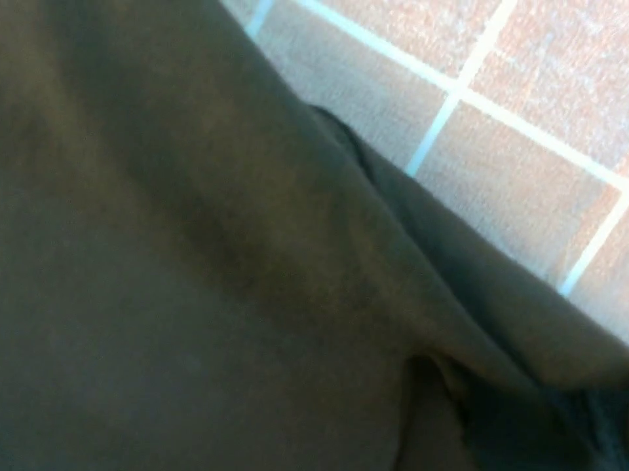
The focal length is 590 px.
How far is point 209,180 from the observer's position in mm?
141

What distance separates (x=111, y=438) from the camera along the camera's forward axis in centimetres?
15.4

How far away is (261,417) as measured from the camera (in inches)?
5.95

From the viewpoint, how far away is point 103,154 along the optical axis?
0.468ft

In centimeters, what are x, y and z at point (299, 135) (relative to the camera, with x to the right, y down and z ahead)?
(-0.4, -2.3, 13.7)

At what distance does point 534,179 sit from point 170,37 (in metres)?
0.09

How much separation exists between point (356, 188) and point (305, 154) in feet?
0.05

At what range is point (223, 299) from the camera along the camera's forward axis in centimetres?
14.7

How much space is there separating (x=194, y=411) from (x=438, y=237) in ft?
0.25

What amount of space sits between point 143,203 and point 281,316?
0.04 meters

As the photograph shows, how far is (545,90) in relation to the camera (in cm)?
13.1

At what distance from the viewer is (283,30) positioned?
0.433 ft

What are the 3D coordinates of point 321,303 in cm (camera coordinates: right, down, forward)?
(0.2, 1.6, 14.3)

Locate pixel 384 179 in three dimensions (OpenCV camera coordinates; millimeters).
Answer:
(16, -13, 137)

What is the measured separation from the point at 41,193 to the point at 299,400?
81mm

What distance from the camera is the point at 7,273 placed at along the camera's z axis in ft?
0.49

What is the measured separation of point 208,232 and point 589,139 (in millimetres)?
89

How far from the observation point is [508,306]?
135mm
